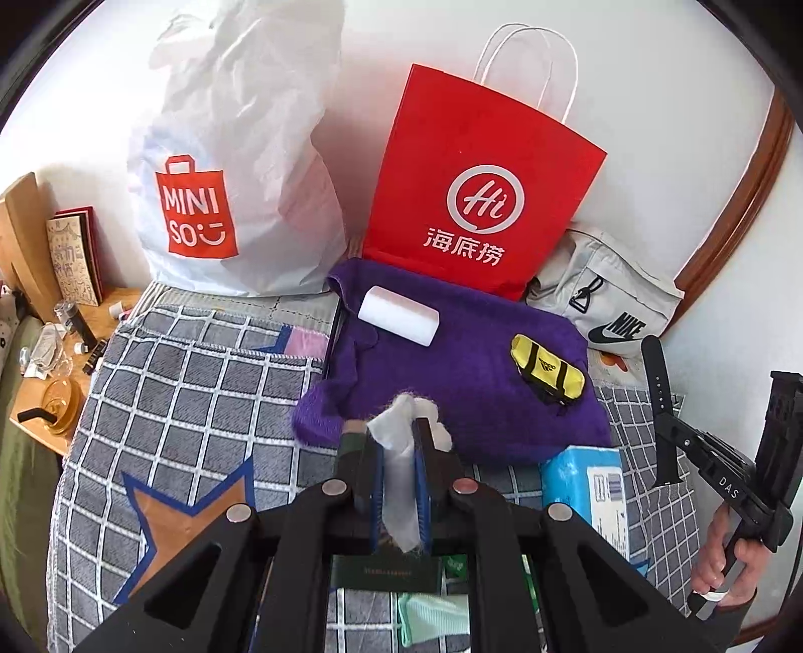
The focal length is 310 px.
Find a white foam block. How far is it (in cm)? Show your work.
Pixel: (391, 311)
Edge pixels: (363, 300), (436, 330)
Apparent span = sqrt((436 - 363)^2 + (330 - 300)^2) = 79 px
Actual span ≈ 8.0 cm
Distance from the camera = focal length * actual span / apparent span = 310 * 8.0 / 79 = 31.4 cm
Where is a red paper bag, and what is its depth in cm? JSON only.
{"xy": [481, 187], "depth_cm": 28.2}
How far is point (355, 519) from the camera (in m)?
0.072
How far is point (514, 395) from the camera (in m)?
0.343
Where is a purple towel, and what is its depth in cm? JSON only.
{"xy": [495, 418], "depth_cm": 31.7}
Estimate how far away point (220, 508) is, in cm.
19.6
